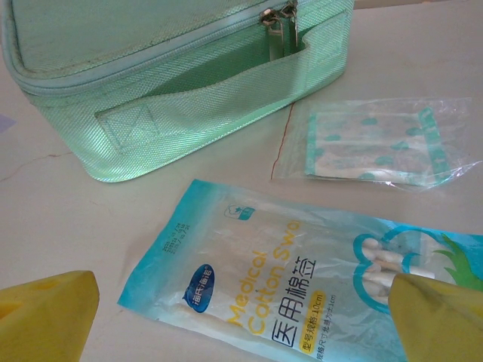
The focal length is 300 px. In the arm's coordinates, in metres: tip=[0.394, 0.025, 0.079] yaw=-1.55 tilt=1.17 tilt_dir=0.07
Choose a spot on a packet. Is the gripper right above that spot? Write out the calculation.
Packet: at (256, 280)
Where the gripper would land: (258, 328)
Error right in the image ≈ 0.000 m
Error up in the image ≈ 0.022 m
Image right, in the arm's axes = (cos(yaw), sin(yaw)) = (cos(-1.55), sin(-1.55)) = (0.021, -1.000)
Image up, in the arm's axes = (-sin(yaw), cos(yaw)) = (1.000, 0.021)
Move = error right × image right + error up × image up = 0.000 × (0.021, -1.000) + 0.022 × (1.000, 0.021) = (0.022, 0.000) m
New position = tip + move = (0.394, 0.025) + (0.022, 0.000) = (0.416, 0.025) m
Distance to move = √(0.022² + 0.000²) = 0.022 m
Lined up (within 0.02 m)? 0.022 ≥ 0.02, so no
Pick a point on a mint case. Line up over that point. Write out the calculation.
Mint case: at (174, 84)
Where the gripper would land: (258, 328)
Error right in the image ≈ -0.042 m
Error up in the image ≈ 0.126 m
Image right, in the arm's axes = (cos(yaw), sin(yaw)) = (cos(-1.55), sin(-1.55)) = (0.021, -1.000)
Image up, in the arm's axes = (-sin(yaw), cos(yaw)) = (1.000, 0.021)
Move = error right × image right + error up × image up = -0.042 × (0.021, -1.000) + 0.126 × (1.000, 0.021) = (0.125, 0.045) m
New position = tip + move = (0.394, 0.025) + (0.125, 0.045) = (0.519, 0.070) m
Distance to move = √(0.125² + 0.045²) = 0.133 m
Lined up before moving (within 0.02 m)? 0.133 ≥ 0.02, so no
